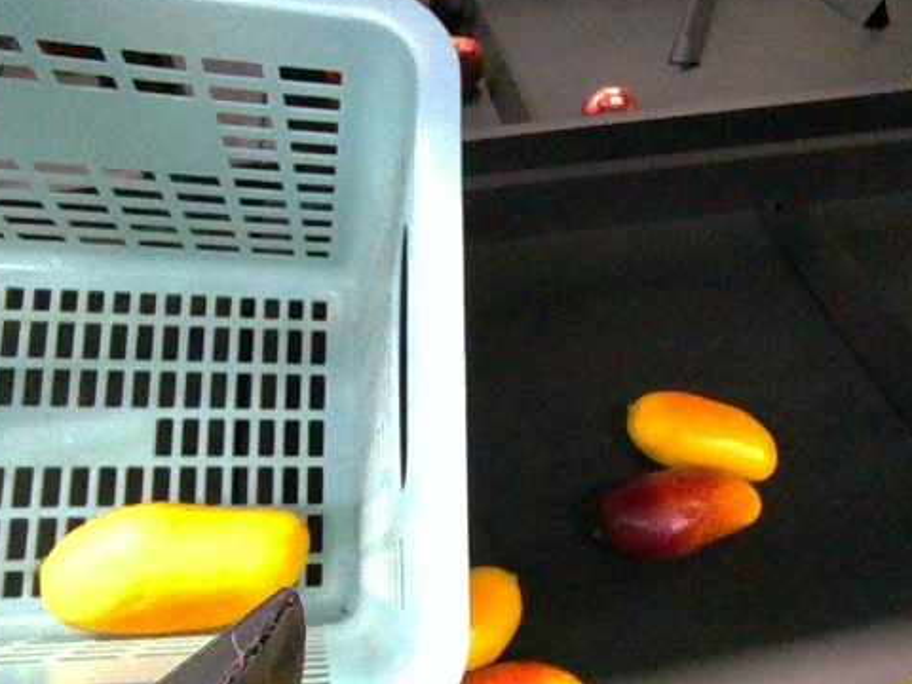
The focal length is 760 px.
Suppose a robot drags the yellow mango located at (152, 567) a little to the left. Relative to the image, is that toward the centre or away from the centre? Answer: away from the centre
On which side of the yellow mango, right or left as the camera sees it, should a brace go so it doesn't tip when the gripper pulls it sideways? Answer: right
